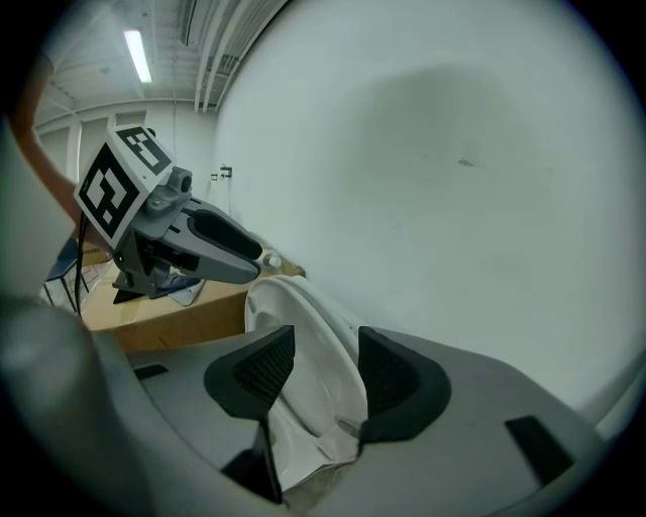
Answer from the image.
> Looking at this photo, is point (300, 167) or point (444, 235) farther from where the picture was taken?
Point (300, 167).
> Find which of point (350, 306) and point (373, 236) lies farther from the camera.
Point (350, 306).
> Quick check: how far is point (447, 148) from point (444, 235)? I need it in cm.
16.1cm.
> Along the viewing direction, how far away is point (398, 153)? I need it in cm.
26.5cm.
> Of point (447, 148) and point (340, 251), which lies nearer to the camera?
Point (447, 148).
